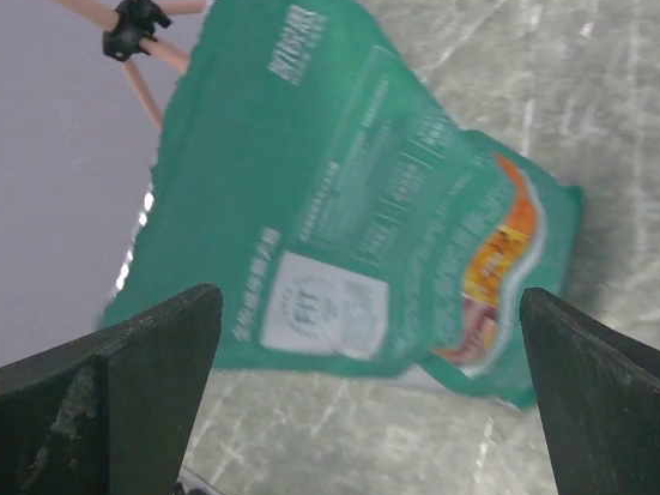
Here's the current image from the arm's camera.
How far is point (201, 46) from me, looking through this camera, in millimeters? Around 252 millimeters.
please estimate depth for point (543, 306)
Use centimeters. Around 12.3 centimeters.
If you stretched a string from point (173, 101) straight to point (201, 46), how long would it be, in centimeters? Around 3.1 centimeters.
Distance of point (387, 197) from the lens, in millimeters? Around 304 millimeters.
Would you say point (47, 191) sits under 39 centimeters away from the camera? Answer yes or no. No.
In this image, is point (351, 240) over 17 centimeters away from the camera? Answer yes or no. Yes.
